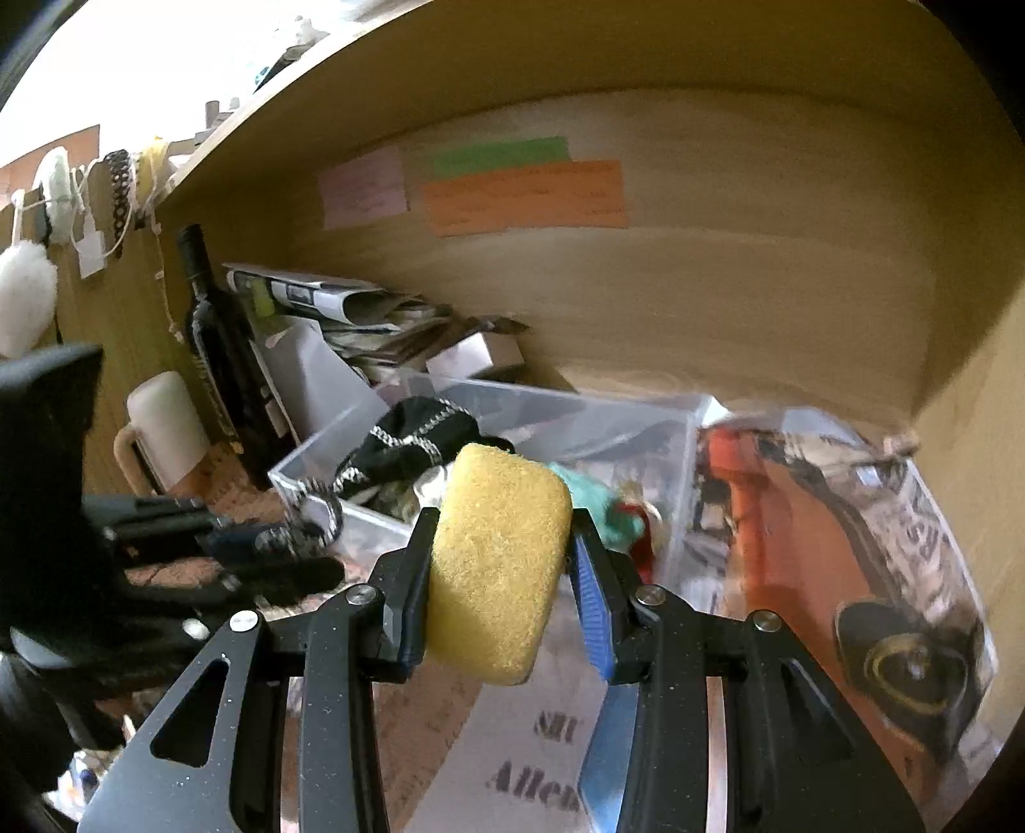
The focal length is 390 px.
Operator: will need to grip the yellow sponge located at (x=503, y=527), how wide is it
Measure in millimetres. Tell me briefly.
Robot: Maybe 31 millimetres.
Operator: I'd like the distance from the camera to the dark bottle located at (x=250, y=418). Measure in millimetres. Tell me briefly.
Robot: Maybe 333 millimetres.
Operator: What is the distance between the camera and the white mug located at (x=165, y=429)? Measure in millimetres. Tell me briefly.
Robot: Approximately 301 millimetres.
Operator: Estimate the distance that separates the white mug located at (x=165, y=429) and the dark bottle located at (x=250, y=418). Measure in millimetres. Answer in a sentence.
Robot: My estimate is 111 millimetres.
